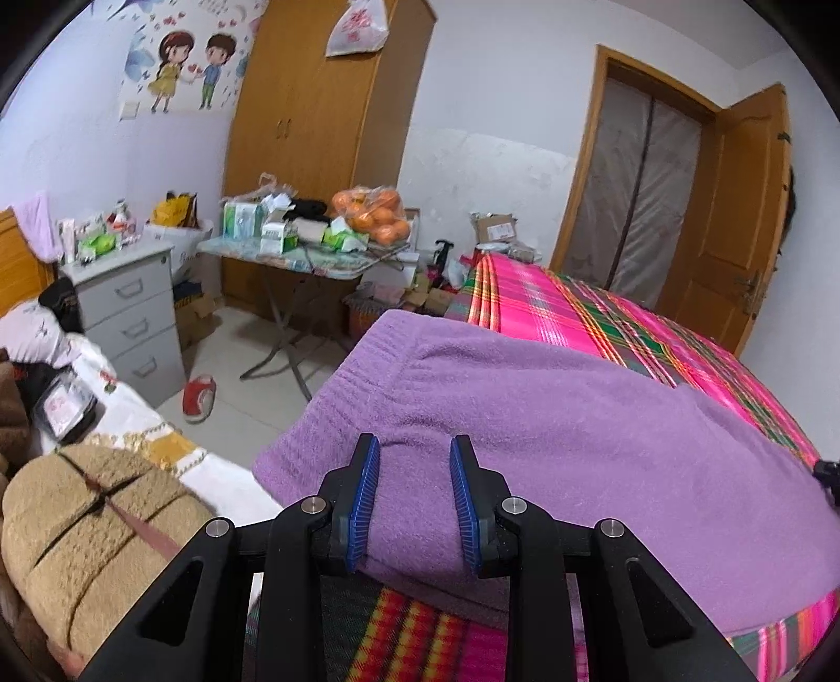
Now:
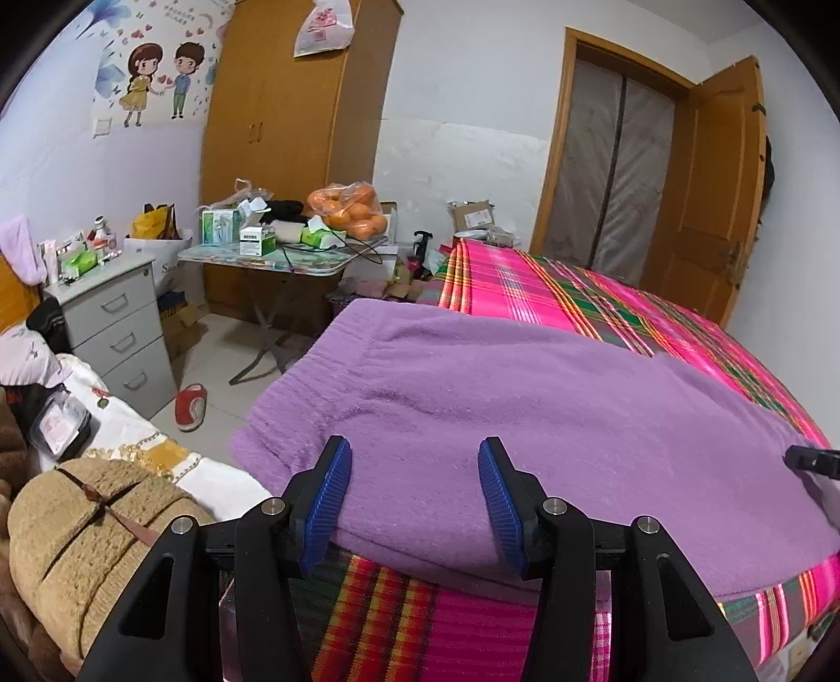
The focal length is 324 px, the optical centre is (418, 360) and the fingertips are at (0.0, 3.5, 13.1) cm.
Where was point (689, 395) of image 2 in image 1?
[711, 429]
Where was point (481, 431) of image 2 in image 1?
[519, 460]
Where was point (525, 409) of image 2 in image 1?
[562, 438]
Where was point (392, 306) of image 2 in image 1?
[427, 321]
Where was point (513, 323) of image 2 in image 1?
[545, 346]
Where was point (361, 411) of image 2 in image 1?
[395, 440]
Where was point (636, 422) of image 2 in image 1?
[664, 458]
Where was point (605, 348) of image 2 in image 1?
[633, 377]
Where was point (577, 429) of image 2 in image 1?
[614, 461]
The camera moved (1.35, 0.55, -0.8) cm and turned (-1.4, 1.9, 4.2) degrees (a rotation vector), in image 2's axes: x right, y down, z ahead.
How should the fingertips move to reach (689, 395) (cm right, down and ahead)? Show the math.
In image 1: (711, 429)
Lens distortion: too large to triangulate
Estimated depth: about 20.0 cm
Right of the camera: about 22.8 cm
Down from the camera: about 3.0 cm
From the fingertips = (right, down, depth) - fingertips = (22.8, 3.0, 20.0) - (0.0, 3.5, 13.1) = (22.8, -0.5, 6.9) cm
Between the fingers? no
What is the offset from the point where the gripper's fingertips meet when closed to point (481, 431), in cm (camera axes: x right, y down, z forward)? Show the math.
In image 1: (519, 460)
Lens distortion: too large to triangulate
Estimated depth: about 14.0 cm
Right of the camera: about 2.8 cm
Down from the camera: about 3.2 cm
From the fingertips = (right, down, depth) - fingertips = (2.8, 3.2, 14.0) - (0.0, 3.5, 13.1) = (2.8, -0.3, 0.9) cm
Between the fingers? maybe
